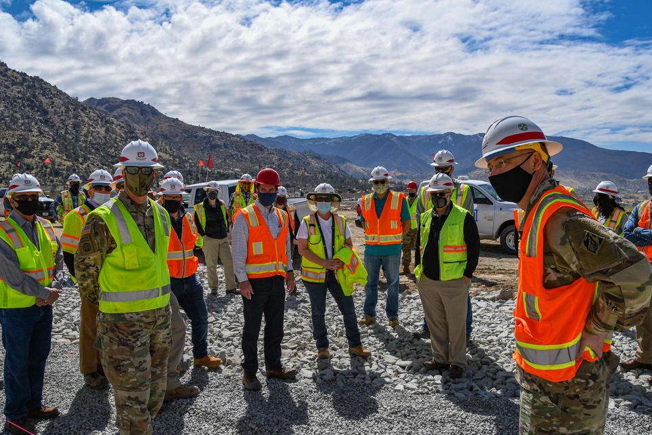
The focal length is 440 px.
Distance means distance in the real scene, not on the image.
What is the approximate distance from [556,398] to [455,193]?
13.9 feet

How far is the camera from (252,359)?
4.56 m

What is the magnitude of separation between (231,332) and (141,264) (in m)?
3.58

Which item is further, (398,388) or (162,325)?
(398,388)

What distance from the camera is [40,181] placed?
33.8 m

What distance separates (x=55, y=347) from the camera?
5669 mm

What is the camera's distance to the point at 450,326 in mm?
4819

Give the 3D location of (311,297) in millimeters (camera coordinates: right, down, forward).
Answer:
(-178, 963, 5278)

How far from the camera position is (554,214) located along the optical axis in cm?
200

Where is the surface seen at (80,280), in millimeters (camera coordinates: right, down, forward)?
(-1689, 435, 3028)

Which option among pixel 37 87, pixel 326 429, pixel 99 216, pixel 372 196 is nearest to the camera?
pixel 99 216

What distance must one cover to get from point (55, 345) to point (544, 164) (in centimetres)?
612

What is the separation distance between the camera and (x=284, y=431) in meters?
3.74

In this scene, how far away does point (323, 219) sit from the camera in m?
5.29

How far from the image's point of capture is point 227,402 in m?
4.24

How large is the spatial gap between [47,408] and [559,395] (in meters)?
4.17

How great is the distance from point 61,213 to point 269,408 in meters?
7.22

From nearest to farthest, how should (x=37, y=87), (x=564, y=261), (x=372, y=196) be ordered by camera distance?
(x=564, y=261)
(x=372, y=196)
(x=37, y=87)

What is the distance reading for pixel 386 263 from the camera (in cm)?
640

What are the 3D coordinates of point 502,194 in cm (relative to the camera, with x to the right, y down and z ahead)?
(96, -13, 237)

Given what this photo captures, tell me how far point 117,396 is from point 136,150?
1.73m

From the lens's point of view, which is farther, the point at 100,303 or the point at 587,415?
the point at 100,303

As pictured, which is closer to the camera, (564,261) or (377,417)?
(564,261)
